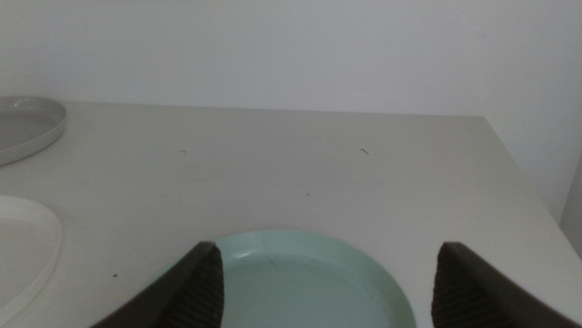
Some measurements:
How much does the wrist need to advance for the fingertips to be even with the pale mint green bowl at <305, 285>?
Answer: Around 187 millimeters to go.
